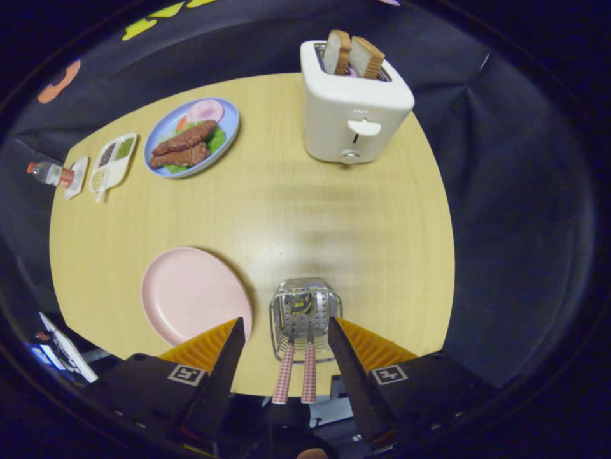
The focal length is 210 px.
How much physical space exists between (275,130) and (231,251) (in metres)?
0.26

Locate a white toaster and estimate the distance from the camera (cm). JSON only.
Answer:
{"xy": [354, 111], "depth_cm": 18.2}

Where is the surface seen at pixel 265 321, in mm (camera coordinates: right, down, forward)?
(-59, 160, 279)

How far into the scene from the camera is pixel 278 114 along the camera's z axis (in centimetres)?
34.4

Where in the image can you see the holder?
(305,303)

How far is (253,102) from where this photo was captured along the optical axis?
1.136ft

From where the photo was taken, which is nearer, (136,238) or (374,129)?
(374,129)

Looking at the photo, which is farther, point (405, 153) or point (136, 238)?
point (405, 153)

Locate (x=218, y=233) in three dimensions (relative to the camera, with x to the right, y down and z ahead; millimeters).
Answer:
(-135, 7, 301)

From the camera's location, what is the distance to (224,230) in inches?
11.91

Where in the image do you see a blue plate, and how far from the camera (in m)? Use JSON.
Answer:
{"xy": [226, 131], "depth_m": 0.320}

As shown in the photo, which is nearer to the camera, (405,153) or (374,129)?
(374,129)

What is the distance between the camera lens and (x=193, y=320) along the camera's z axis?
0.27 meters

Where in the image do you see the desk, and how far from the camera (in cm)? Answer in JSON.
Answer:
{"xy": [274, 210], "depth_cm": 31.2}

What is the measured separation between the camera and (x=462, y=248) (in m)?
0.31

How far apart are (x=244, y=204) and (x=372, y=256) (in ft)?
0.72

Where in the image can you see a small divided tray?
[113, 160]

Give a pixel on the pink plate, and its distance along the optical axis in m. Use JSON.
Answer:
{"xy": [191, 293], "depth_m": 0.277}

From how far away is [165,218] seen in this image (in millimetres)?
301

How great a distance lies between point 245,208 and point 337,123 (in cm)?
19.6

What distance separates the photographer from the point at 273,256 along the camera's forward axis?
29.8 centimetres

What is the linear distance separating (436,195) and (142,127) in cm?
69.4

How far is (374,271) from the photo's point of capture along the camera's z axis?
299mm
